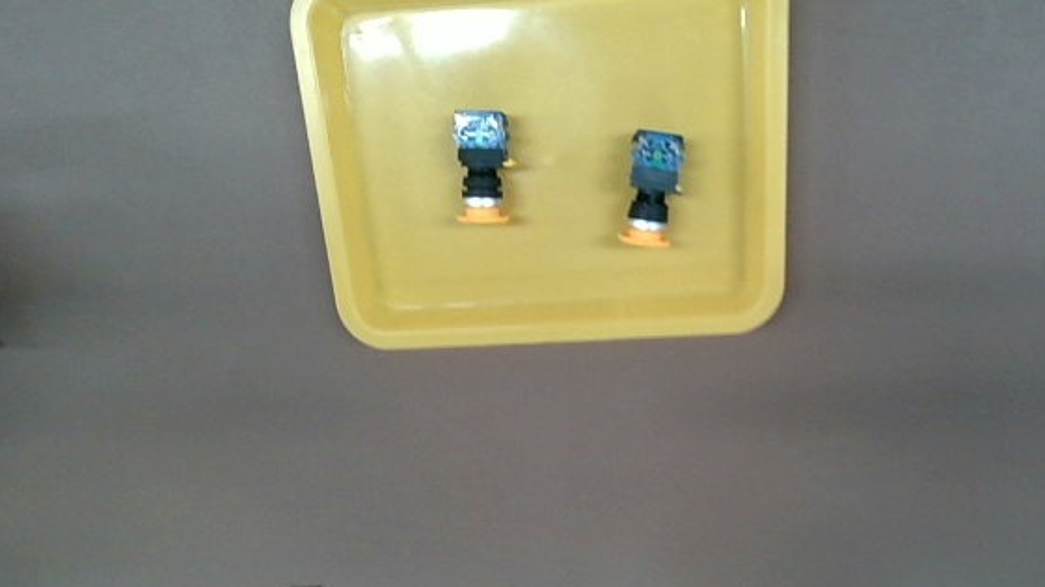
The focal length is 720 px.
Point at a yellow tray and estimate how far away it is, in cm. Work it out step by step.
Pixel: (554, 330)
Opposite edges: (311, 163), (787, 132)
Size in pixels = √((787 − 311)² + (163 − 132)²) = 477 px
Actual size ≈ 33.9 cm
Depth = focal length × actual size ÷ size in pixels = 720 × 33.9 ÷ 477 = 51.2 cm
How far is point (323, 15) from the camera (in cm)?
49.5
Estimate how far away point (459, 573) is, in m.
0.638
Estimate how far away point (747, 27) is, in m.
0.496
